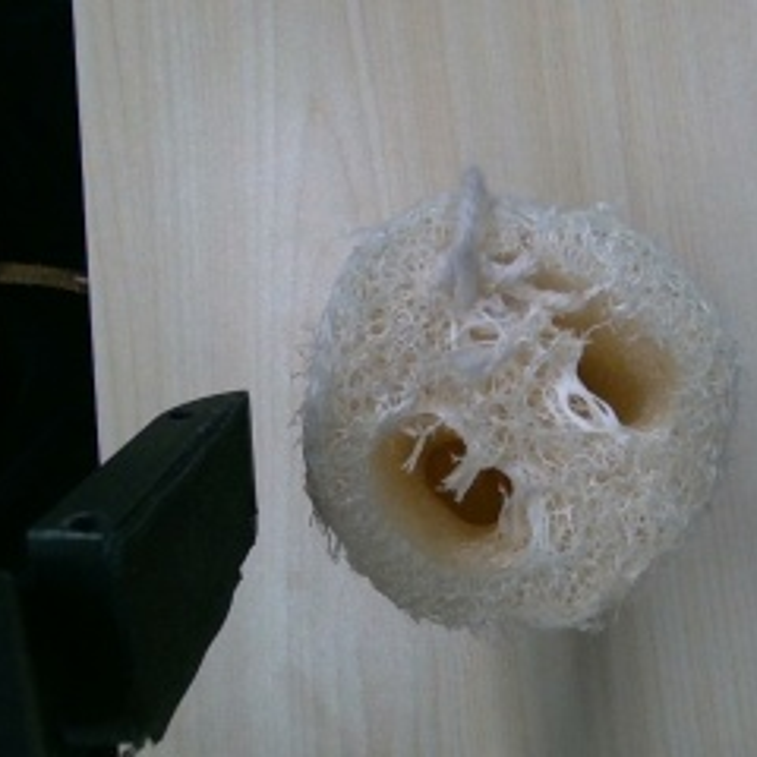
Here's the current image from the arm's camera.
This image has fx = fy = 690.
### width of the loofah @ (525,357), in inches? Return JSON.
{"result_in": 2.3}

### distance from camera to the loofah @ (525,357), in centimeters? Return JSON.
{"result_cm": 9.3}

